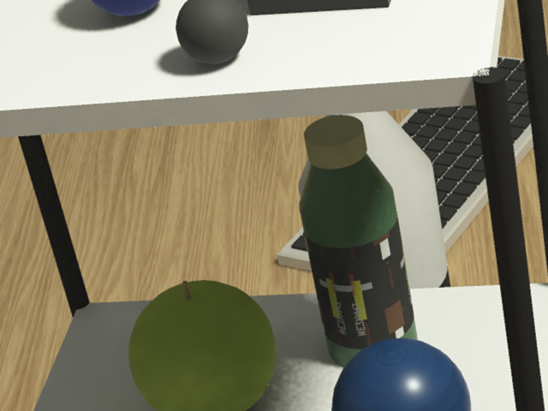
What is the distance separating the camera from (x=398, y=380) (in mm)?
784

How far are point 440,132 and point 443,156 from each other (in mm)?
42

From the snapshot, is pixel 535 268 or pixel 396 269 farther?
pixel 535 268

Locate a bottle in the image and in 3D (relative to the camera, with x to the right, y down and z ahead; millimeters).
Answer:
(353,241), at (40, 18, 850)

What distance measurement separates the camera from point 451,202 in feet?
4.76

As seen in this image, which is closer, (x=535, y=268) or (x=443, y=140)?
(x=535, y=268)

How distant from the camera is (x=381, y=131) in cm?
106.4

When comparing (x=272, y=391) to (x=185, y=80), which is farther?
(x=272, y=391)

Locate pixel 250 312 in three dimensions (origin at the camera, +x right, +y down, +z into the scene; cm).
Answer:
(-1.2, 5.4, 85.8)

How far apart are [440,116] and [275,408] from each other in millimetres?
732

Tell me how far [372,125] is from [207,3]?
0.41 meters

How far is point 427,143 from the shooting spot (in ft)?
5.06

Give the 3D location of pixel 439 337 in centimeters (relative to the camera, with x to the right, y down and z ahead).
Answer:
(8.8, 7.1, 90.8)

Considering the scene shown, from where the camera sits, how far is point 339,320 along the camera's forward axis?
0.88 meters

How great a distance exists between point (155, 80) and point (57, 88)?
0.136 ft

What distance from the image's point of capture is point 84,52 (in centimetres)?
71.4

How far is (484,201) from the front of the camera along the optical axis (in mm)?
1462

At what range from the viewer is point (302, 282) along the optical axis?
1420 mm
